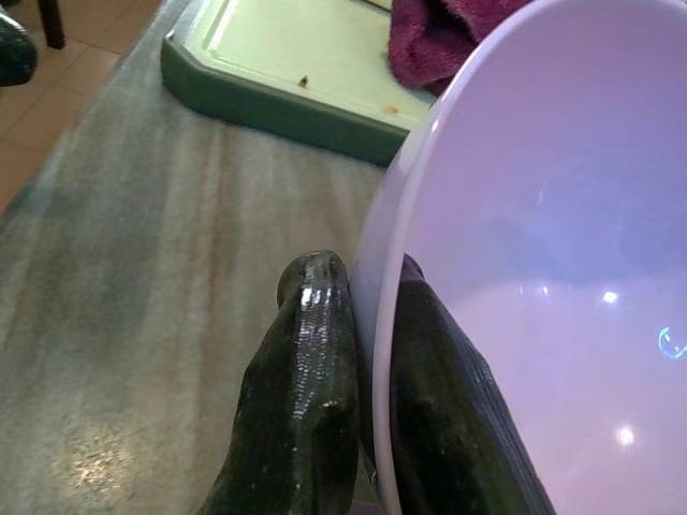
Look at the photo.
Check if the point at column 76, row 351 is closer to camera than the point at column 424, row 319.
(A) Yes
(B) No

(B)

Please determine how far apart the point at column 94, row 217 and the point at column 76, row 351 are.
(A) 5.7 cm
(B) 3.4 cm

(A)

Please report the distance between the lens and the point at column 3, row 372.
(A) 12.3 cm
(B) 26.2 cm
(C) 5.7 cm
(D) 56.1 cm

(A)

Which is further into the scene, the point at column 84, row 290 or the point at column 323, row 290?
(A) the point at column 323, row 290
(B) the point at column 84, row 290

(B)

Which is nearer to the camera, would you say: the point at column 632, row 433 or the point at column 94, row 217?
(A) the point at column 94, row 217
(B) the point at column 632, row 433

(B)

